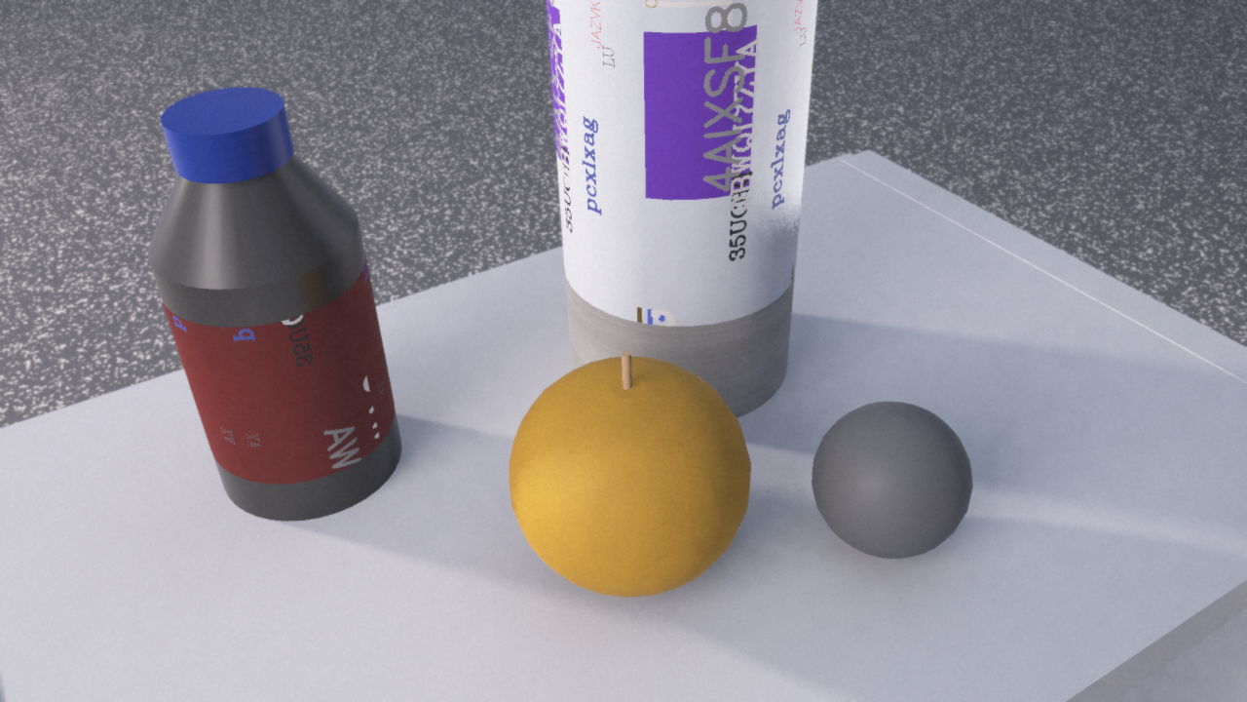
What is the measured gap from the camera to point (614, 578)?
26.4 cm

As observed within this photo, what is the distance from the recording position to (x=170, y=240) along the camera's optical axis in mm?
273

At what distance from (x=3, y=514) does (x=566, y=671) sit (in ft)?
0.60

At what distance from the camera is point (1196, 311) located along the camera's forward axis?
1.48 m

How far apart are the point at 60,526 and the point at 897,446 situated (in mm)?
243

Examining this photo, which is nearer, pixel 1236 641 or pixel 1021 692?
pixel 1021 692

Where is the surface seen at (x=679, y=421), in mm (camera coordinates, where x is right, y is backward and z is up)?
(14, -262, -17)

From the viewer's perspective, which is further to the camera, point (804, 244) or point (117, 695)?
point (804, 244)

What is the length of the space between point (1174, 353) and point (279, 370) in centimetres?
29.7

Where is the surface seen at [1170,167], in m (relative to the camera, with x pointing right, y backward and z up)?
(0.936, -1.830, 0.314)

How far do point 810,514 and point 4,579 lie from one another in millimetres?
230

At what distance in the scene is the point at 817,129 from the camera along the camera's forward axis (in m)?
1.99

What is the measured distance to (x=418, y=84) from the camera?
2217mm

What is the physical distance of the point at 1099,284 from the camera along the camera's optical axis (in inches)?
16.09

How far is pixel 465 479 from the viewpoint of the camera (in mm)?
330

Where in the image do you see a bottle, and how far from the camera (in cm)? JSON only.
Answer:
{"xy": [272, 312], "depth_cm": 27.5}

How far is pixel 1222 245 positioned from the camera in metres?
1.62

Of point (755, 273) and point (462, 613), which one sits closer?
point (462, 613)
